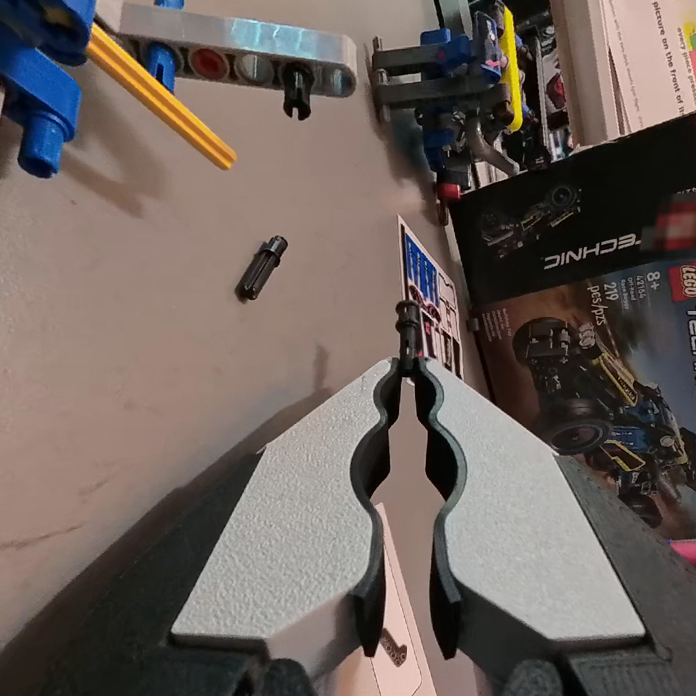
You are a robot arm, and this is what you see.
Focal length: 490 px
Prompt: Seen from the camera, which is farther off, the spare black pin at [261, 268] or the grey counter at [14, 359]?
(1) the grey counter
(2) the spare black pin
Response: (2) the spare black pin

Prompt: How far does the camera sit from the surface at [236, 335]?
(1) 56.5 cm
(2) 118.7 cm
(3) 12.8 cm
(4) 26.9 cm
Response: (3) 12.8 cm

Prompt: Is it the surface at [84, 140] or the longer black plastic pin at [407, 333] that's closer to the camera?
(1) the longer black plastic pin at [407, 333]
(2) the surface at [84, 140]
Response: (2) the surface at [84, 140]

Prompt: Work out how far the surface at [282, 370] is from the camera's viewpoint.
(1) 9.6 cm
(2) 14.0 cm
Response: (2) 14.0 cm

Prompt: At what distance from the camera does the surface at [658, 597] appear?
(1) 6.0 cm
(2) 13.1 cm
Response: (1) 6.0 cm

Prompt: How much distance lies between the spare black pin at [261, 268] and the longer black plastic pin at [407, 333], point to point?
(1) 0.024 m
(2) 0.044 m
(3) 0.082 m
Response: (2) 0.044 m

